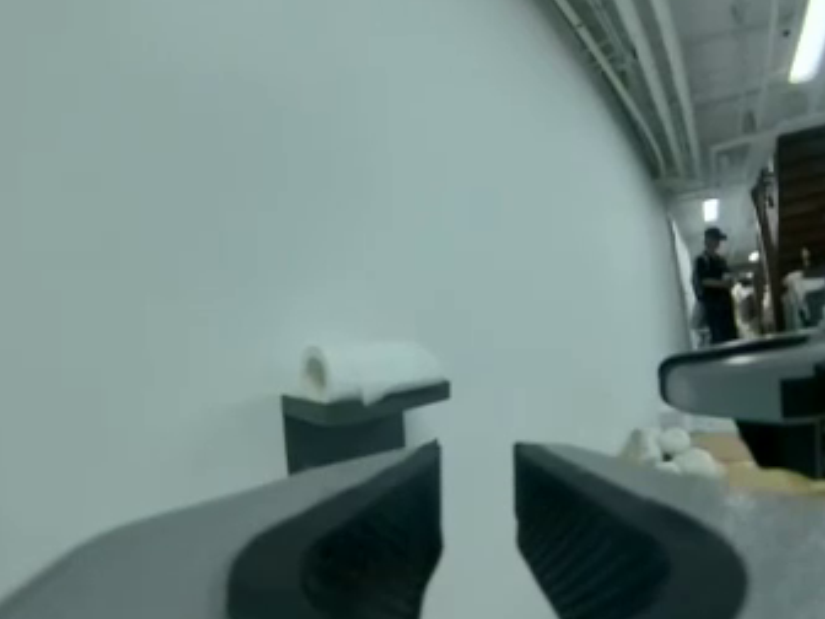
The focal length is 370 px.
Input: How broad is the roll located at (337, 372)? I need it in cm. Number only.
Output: 6.1
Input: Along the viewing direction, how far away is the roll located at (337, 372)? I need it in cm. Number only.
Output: 31.7
